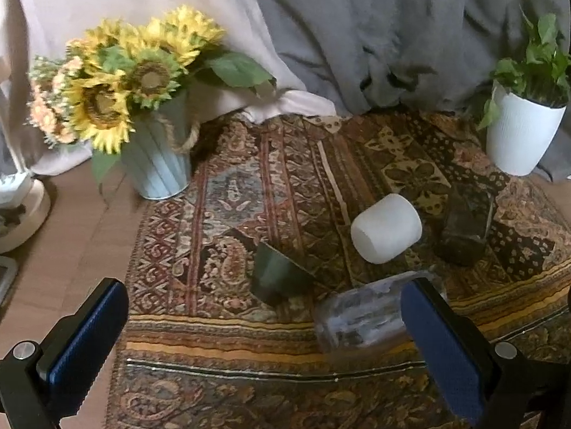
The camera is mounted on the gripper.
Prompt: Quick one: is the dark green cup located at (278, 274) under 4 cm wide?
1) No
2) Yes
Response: 1

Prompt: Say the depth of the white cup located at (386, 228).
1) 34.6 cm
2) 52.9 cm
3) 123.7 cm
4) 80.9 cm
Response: 1

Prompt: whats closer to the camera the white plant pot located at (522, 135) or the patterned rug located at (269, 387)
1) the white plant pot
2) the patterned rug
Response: 2

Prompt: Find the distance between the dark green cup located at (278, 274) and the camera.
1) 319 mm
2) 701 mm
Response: 1

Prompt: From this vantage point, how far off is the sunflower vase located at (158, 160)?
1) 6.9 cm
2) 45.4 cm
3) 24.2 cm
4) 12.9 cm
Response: 2

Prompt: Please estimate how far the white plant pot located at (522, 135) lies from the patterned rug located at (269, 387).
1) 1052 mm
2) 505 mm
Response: 2

